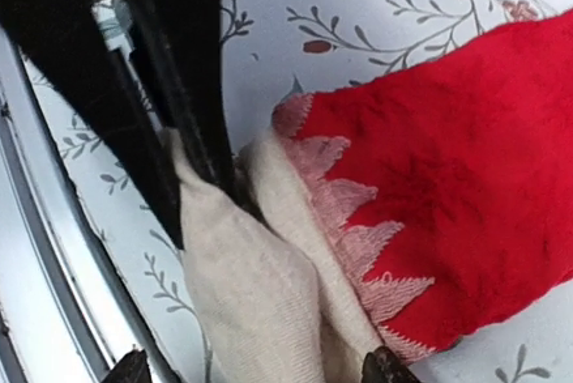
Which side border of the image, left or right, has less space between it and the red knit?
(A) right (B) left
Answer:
(A) right
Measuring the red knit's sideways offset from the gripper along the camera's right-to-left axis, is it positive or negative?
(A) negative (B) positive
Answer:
(A) negative
